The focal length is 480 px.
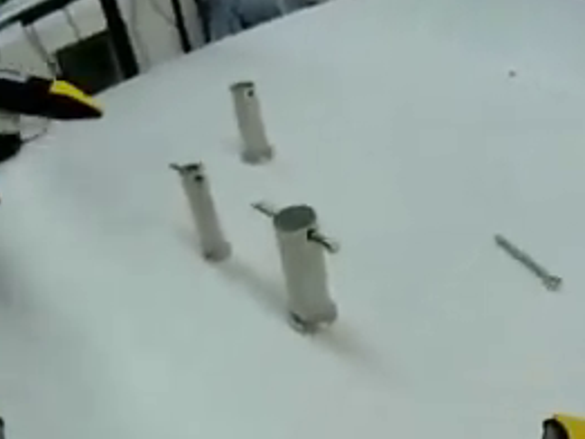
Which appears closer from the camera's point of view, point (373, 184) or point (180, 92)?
point (373, 184)

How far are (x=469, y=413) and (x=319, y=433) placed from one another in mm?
65

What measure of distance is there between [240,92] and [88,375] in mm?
228

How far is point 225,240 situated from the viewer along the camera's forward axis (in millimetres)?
290

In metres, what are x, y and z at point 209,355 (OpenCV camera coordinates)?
(-0.041, 0.069, 0.231)

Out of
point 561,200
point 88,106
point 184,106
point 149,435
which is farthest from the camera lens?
point 184,106

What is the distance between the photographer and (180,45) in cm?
204.1

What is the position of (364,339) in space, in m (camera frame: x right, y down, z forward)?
(0.035, 0.058, 0.225)

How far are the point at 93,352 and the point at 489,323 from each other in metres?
0.21

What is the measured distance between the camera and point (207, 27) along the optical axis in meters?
2.13

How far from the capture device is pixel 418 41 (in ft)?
1.96

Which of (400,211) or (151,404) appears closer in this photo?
(151,404)

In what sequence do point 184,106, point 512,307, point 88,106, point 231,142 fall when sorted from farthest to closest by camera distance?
point 184,106 > point 231,142 > point 88,106 > point 512,307

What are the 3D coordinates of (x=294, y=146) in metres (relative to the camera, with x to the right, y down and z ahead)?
(0.002, -0.061, 0.396)

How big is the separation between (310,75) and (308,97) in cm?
7.1

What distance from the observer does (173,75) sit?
2.065 ft

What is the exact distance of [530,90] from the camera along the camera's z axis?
0.43 m

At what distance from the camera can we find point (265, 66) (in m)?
0.59

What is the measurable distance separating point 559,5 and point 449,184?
692mm

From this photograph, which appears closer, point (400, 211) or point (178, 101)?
point (400, 211)

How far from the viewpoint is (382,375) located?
0.21 metres

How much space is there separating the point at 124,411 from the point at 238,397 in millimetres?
57

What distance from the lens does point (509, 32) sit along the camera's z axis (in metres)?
0.60
